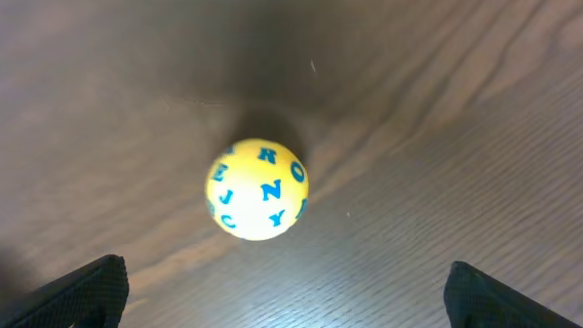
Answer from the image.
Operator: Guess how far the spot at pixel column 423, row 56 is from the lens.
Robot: ~10.1in
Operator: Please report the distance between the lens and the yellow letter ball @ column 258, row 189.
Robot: ~7.5in
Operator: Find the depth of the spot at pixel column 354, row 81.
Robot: ~10.2in
